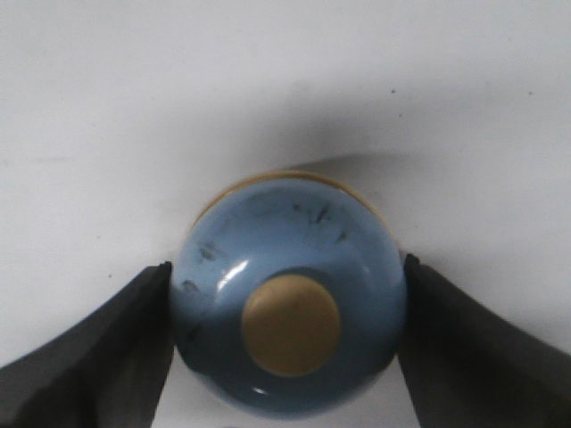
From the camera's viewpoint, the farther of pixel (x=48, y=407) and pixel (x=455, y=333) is pixel (x=455, y=333).
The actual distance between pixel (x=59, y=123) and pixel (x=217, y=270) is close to 8 centimeters.
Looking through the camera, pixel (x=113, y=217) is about 14 centimeters away.
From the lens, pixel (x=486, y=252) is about 14 centimeters away.
